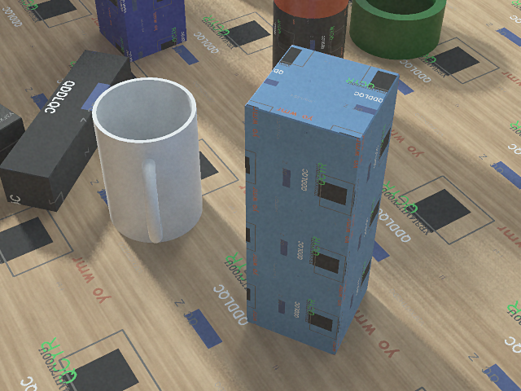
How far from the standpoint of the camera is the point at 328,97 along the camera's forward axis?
1.582ft

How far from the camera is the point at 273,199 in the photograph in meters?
0.52

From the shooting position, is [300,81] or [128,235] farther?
[128,235]

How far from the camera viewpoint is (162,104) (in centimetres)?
67.3

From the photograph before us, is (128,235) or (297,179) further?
(128,235)

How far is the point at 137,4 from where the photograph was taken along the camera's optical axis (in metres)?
0.82

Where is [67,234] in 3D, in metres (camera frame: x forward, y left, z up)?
(0.686, 0.160, -0.032)

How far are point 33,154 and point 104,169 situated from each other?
8.6 cm

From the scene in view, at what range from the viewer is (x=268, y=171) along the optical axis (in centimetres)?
50.4

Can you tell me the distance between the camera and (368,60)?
86.2 centimetres

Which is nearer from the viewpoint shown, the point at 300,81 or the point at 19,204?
the point at 300,81

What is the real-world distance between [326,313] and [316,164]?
13.4 centimetres

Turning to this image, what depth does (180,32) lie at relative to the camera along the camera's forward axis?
2.861ft

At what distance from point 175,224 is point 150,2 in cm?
26.9

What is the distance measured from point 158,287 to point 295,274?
13.7 cm

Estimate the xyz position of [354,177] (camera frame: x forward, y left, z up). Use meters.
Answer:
(0.476, -0.054, 0.011)

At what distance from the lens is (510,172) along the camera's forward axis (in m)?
0.74

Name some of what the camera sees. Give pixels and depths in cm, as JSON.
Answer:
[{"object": "box", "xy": [314, 192], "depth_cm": 49.9}]
